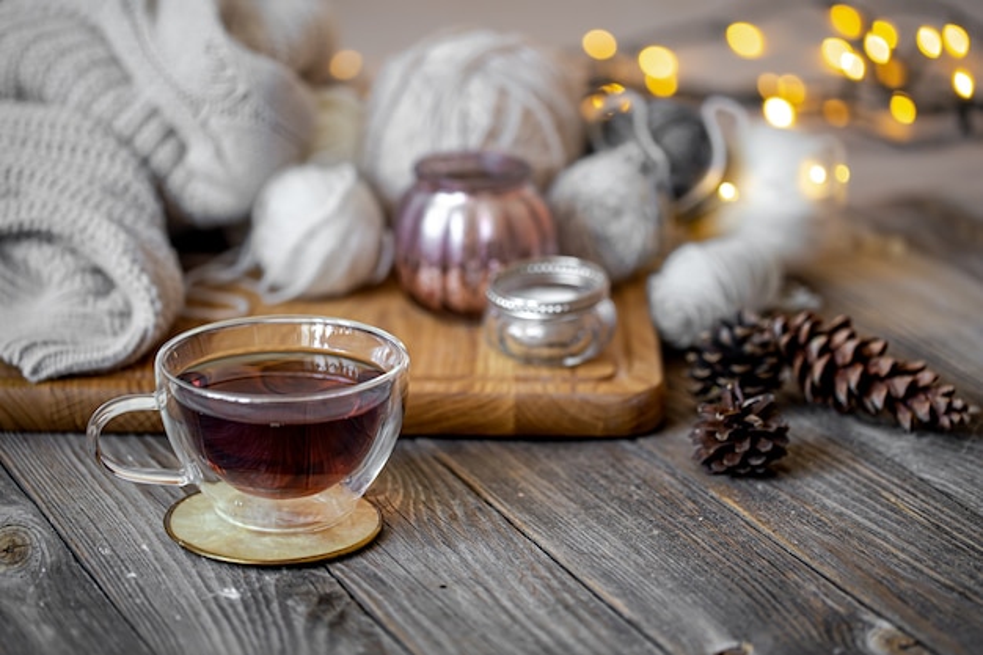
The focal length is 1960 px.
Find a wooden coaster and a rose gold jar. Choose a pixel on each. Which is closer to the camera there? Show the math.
Wooden coaster: pixel (266, 545), depth ≈ 81.2 cm
Rose gold jar: pixel (467, 226), depth ≈ 100.2 cm
Depths: 81.2 < 100.2
Closer to the camera: wooden coaster
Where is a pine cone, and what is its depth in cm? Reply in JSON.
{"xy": [864, 374], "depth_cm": 92.8}
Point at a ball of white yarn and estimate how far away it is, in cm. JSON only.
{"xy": [470, 107], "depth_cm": 106.0}
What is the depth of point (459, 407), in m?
0.917
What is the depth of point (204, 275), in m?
1.059
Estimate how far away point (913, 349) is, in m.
1.013
